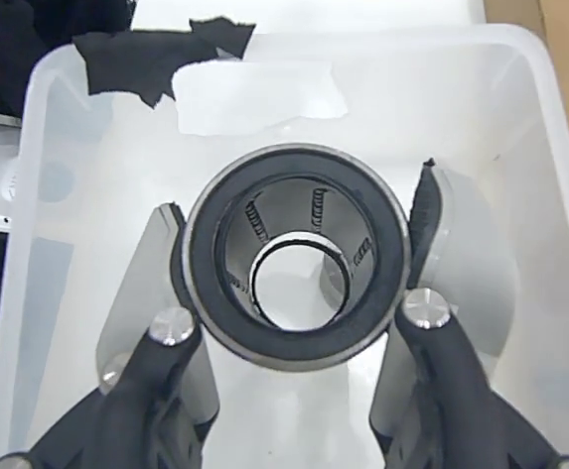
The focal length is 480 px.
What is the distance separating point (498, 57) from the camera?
6.98 inches

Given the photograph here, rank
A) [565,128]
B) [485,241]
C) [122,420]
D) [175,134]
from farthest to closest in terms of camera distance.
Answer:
1. [175,134]
2. [565,128]
3. [485,241]
4. [122,420]

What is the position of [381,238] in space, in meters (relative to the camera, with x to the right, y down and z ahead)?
(0.021, 0.001, 0.105)

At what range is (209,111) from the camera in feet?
0.700

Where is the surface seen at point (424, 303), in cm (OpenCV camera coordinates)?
(2.6, 1.3, 8.9)

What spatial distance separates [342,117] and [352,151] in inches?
1.29

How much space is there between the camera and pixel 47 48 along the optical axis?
533 millimetres

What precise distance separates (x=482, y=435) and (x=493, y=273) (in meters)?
0.038

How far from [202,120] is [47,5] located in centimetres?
46.1

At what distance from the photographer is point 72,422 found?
8.4 cm

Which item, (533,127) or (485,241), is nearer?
(485,241)

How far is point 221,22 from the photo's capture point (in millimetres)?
170

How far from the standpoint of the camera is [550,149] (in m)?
0.159

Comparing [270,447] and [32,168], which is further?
[270,447]

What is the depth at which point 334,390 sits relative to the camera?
0.761ft

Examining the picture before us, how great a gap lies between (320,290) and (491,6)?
202 millimetres

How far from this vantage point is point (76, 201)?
19.6 centimetres
